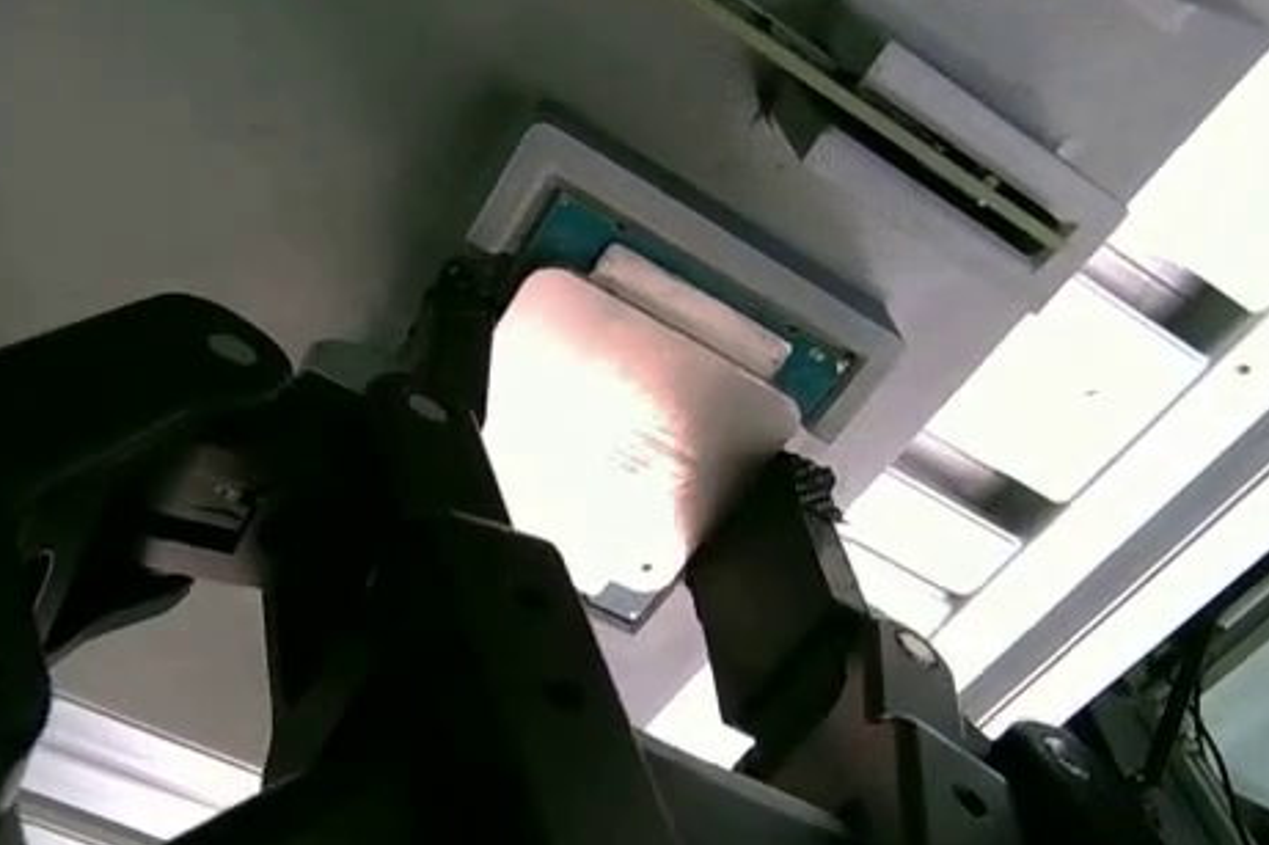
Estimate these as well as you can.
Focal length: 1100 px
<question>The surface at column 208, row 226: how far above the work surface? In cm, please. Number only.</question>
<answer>0.0</answer>
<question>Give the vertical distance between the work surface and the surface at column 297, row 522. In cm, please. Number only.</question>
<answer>5.7</answer>
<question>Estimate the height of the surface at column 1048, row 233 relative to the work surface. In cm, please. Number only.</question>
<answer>3.2</answer>
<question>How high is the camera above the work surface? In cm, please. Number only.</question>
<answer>14.5</answer>
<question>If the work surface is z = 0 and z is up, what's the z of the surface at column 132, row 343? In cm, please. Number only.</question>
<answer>5.3</answer>
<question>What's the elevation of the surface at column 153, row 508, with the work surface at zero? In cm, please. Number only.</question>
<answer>6.0</answer>
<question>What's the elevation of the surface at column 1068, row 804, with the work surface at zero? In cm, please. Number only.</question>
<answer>8.0</answer>
